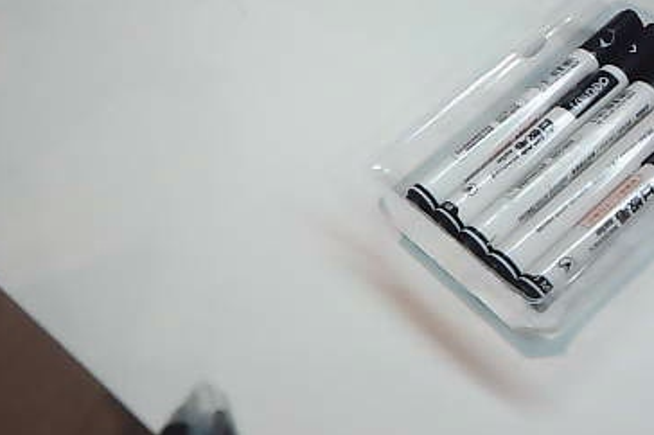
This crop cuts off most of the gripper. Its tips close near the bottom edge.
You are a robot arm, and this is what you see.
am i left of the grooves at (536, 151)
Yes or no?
Yes
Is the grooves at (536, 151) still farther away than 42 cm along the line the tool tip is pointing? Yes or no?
No
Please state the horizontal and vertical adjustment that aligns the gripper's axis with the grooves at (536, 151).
Right 11.7 cm, then down 12.0 cm
